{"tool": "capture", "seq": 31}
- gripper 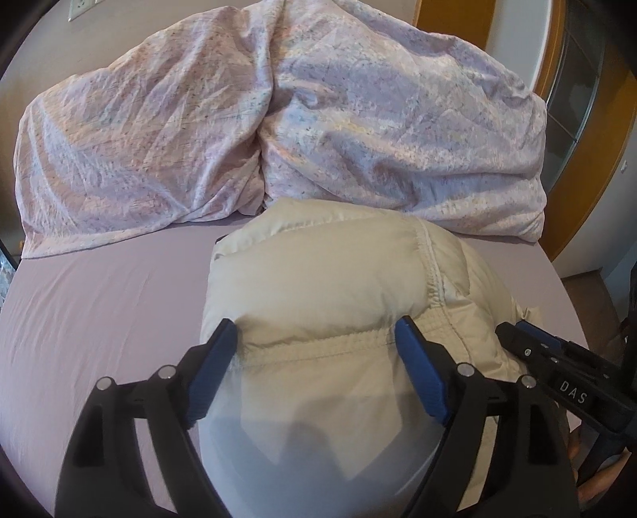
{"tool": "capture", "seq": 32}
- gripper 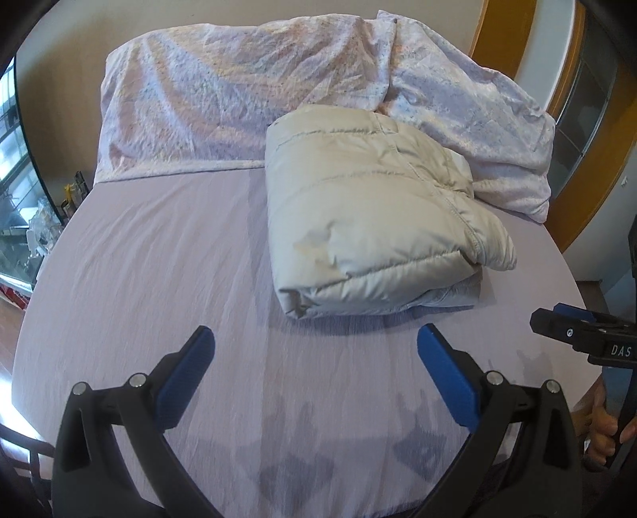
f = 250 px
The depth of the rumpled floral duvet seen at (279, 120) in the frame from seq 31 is 0.281 m.
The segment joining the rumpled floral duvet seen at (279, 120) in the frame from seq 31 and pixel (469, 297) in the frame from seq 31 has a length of 0.293 m.
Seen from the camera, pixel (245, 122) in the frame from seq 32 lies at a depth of 0.358 m.
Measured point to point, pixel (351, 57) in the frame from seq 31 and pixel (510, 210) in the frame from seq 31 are 0.372 m apart.
